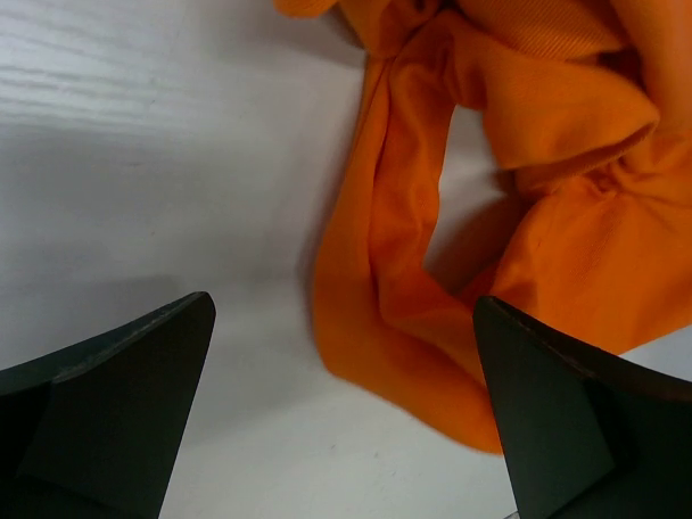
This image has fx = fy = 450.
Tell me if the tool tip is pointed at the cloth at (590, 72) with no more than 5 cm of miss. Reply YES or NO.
NO.
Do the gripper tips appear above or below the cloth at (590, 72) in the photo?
Below.
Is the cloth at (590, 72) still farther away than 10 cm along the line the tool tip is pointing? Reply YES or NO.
NO.
